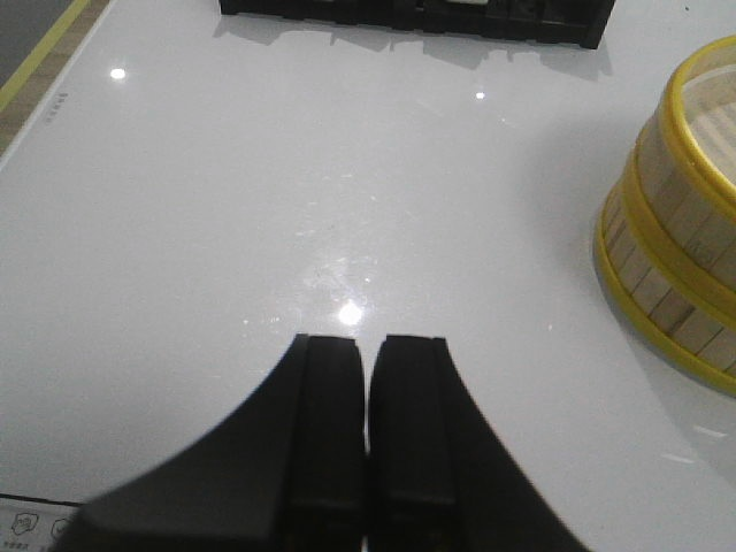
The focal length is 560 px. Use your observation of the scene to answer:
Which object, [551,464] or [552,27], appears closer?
[551,464]

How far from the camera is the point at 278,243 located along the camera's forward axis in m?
0.429

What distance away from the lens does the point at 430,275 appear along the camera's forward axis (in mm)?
416

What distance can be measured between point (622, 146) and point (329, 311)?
31.2 centimetres

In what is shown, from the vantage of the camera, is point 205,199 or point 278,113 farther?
point 278,113

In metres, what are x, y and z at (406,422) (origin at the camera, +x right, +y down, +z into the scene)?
(0.006, 0.026, 0.086)

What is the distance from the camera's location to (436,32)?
0.608 metres

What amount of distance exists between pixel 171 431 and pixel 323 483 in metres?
0.297

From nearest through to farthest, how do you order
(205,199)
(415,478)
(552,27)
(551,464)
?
(415,478) → (551,464) → (205,199) → (552,27)

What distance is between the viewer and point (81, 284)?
0.400m

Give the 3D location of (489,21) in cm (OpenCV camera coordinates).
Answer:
(12.5, -23.9, 59.1)

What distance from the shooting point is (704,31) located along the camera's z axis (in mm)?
629

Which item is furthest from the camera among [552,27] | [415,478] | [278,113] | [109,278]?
[552,27]

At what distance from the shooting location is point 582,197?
1.540 feet

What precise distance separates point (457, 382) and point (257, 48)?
1.811 ft

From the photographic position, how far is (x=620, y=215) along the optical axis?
396 millimetres

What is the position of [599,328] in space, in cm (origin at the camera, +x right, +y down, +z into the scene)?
(16.0, 5.4, 39.3)

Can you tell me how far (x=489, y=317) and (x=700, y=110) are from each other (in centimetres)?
20.3

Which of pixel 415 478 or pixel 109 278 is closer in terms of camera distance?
pixel 415 478

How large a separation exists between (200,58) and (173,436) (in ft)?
1.268

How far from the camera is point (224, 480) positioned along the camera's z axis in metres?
0.069

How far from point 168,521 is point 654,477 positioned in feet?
1.135

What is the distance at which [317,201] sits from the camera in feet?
1.498
